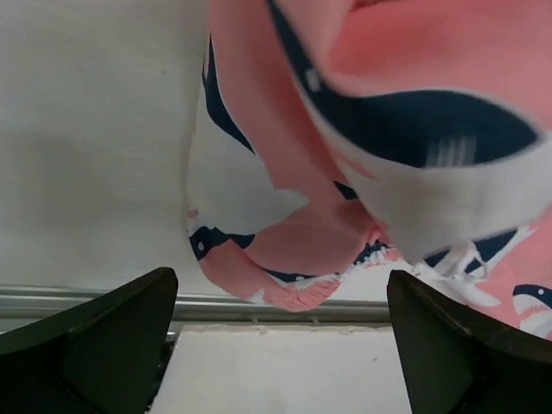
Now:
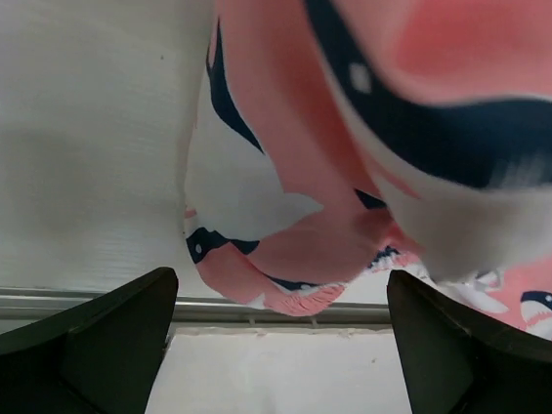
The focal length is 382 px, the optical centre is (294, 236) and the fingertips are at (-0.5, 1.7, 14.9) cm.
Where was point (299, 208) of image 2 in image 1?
[288, 203]
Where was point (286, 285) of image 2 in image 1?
[282, 277]
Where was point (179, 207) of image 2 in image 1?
[182, 208]
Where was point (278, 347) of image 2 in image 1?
[281, 344]
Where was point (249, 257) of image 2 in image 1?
[247, 251]
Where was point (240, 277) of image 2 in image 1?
[241, 274]
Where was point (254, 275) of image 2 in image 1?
[253, 271]
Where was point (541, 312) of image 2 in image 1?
[534, 306]
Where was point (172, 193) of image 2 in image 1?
[176, 195]
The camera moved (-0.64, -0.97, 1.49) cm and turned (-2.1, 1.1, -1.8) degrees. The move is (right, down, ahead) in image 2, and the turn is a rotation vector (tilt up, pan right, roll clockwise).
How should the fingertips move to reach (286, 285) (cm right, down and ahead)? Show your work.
In image 1: (282, 277)
Lens distortion: small
Corrected for the turn = (282, 277) rotated by (2.1, -1.1, 1.8) degrees = (274, 262)
Shift in y = 262 - 285 = -23 px
Pixels from centre = 262 - 236 = 26 px
Depth = (focal length * move down - pixels from centre * move ahead) / shift = (382 * (-0.97) - 26 * 1.49) / (-23) = (-370.54 - 38.74) / (-23) = -409.28 / (-23) = 17.8 cm
Right of the camera = (x - centre x) * depth / focal length = (286 - 294) * 17.8 / 382 = -0.4 cm
Down from the camera = (y - centre y) * depth / focal length = (285 - 236) * 17.8 / 382 = 2.3 cm
From the fingertips = (right, down, depth) - fingertips = (-0.4, 2.3, 17.8) - (-0.5, 1.7, 14.9) = (0.1, 0.6, 2.9) cm
If I closed now, would that point be between the fingertips? no
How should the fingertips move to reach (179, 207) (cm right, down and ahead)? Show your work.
In image 1: (182, 208)
Lens distortion: small
Corrected for the turn = (182, 208) rotated by (2.1, -1.1, 1.8) degrees = (175, 190)
Shift in y = 190 - 207 = -17 px
Pixels from centre = 190 - 236 = -46 px
Depth = (focal length * move down - pixels from centre * move ahead) / shift = (382 * (-0.97) - (-46) * 1.49) / (-17) = (-370.54 - (-68.54)) / (-17) = -302 / (-17) = 17.8 cm
Right of the camera = (x - centre x) * depth / focal length = (179 - 294) * 17.8 / 382 = -5.4 cm
Down from the camera = (y - centre y) * depth / focal length = (207 - 236) * 17.8 / 382 = -1.4 cm
From the fingertips = (right, down, depth) - fingertips = (-5.4, -1.4, 17.8) - (-0.5, 1.7, 14.9) = (-4.9, -3.1, 2.9) cm
If I closed now, would that point be between the fingertips? no
